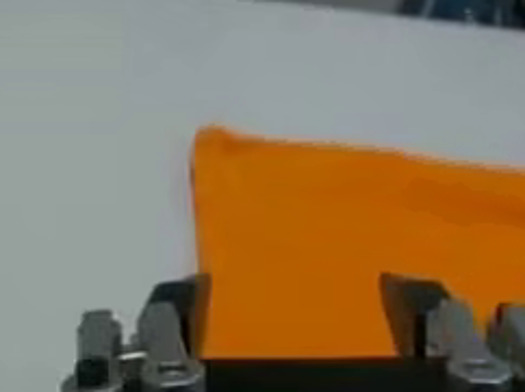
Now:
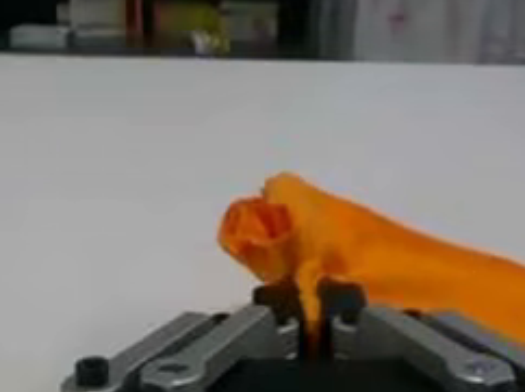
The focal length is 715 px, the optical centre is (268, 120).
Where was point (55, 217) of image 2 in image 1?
out of view
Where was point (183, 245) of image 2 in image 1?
[77, 213]
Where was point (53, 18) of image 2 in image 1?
out of view
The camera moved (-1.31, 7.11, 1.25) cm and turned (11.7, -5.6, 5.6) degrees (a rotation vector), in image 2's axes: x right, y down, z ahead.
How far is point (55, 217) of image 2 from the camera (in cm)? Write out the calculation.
Same point in image 1: out of view, so can't triangulate
Estimated depth ≈ 37.0 cm
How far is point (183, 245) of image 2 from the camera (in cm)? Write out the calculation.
Same point in image 1: (77, 213)
Lens distortion: small
With the camera's turn undone = (77, 213) rotated by (-11.7, 5.6, -5.6) degrees = (160, 380)
Shift in y = 380 − 245 = 135 px
Pixels from centre = 380 − 120 = 260 px
Depth = (focal length × move down − pixels from centre × move ahead) ÷ shift = (715 × 7.11 − 260 × 1.25) ÷ 135 = (5083.65 − 325) ÷ 135 = 4758.65 ÷ 135 = 35.2 cm
